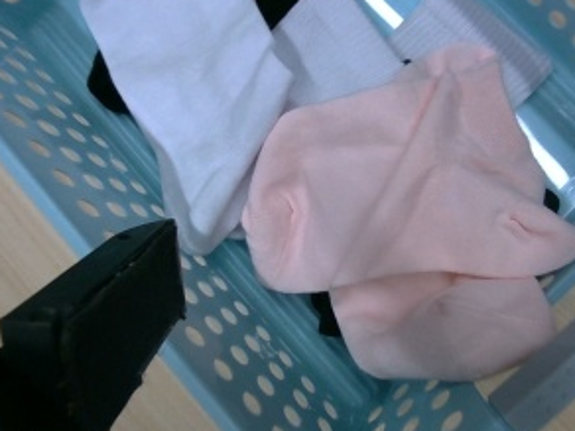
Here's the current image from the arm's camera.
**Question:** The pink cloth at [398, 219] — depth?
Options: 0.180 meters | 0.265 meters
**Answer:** 0.180 meters

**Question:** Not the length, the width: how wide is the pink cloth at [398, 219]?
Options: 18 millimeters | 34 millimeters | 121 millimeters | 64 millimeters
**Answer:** 121 millimeters

